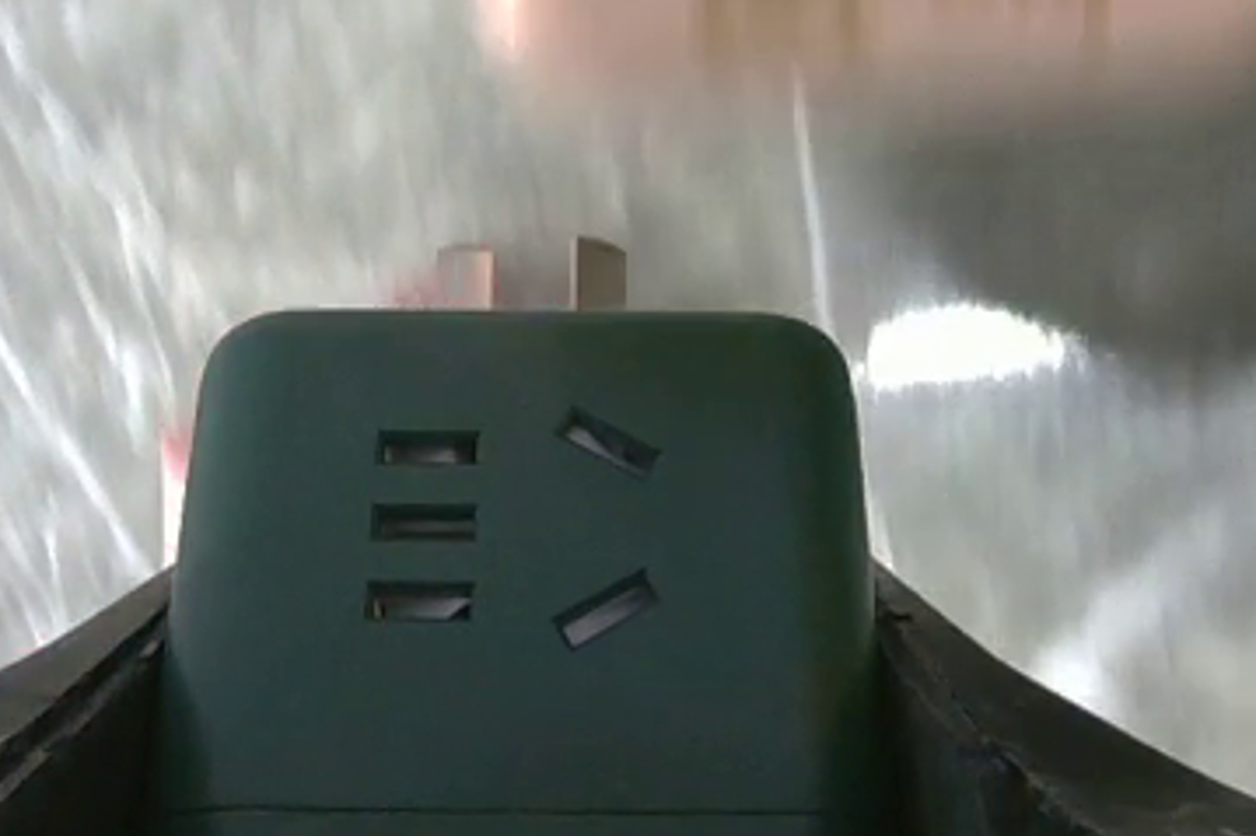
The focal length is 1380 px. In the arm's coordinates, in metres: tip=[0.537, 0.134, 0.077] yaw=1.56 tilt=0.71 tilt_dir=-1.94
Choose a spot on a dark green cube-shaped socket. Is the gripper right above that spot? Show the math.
Dark green cube-shaped socket: pixel (509, 830)
Going straight down, the gripper lands at: (815, 340)
Gap right in the image: about 0.031 m (measured in the arm's xy plane; from this camera angle, the point appears left of the landing spot)
Gap up in the image: about 0.021 m (measured in the arm's xy plane; from this camera angle, the point appears below the landing spot)
Image right, in the arm's axes = (cos(yaw), sin(yaw)) = (cos(1.56), sin(1.56)) = (0.011, 1.000)
Image up, in the arm's axes = (-sin(yaw), cos(yaw)) = (-1.000, 0.011)
Move = gap right * image right + gap up * image up = 0.031 * (0.011, 1.000) + 0.021 * (-1.000, 0.011) = (-0.021, 0.031) m
Goal = tip + move = (0.537, 0.134) + (-0.021, 0.031) = (0.516, 0.165) m
Length of the move = sqrt((-0.021)^2 + 0.031^2) = 0.037 m
Lined up (within 0.02 m)? 0.037 >= 0.02, so no
